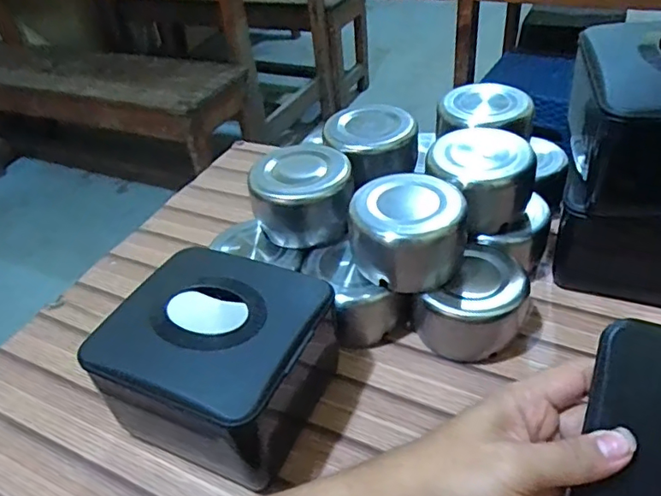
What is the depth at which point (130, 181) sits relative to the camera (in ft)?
7.15

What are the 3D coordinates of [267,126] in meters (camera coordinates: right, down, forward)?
(-0.212, -0.406, 1.834)

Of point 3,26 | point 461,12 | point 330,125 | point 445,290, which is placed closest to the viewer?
point 445,290

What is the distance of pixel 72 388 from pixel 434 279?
0.933 feet

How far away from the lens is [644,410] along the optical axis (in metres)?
0.27

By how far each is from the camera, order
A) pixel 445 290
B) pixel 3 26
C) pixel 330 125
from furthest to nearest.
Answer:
pixel 3 26 > pixel 330 125 > pixel 445 290

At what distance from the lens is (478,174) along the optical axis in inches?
16.63

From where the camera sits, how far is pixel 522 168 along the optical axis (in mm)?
414

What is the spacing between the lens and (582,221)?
404 millimetres

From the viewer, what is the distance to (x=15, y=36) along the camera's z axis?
200.6 centimetres

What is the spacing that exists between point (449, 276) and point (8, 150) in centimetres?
238.1

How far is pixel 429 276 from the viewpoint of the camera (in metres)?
0.38

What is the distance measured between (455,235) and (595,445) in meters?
0.15

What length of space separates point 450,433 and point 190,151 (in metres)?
1.44

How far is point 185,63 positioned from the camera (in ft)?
5.64

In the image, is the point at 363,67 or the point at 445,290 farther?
the point at 363,67

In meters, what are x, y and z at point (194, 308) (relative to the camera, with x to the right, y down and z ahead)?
(-0.082, 0.037, 0.331)

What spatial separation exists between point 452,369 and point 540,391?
111 millimetres

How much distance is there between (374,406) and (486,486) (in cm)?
13.0

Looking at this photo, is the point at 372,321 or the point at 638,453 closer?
the point at 638,453

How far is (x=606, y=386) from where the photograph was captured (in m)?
0.28

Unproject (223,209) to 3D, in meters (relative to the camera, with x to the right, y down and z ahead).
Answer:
(-0.129, -0.046, 0.660)

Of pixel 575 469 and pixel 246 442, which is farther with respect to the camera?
pixel 246 442
